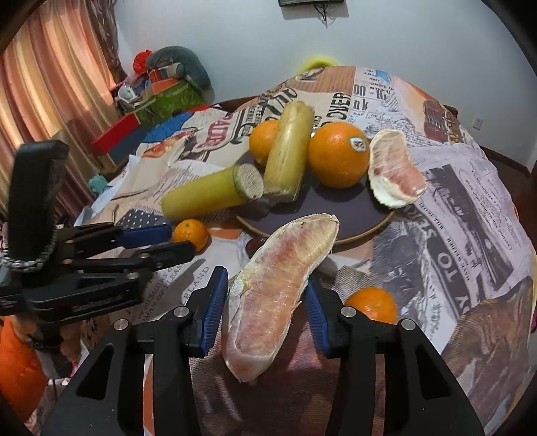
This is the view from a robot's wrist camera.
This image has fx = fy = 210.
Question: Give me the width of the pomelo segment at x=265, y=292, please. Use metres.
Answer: 0.036

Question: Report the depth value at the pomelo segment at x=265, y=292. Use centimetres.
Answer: 10.2

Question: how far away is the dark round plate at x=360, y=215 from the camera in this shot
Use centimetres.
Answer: 17.0

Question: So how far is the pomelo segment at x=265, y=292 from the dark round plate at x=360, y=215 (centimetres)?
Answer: 11.7

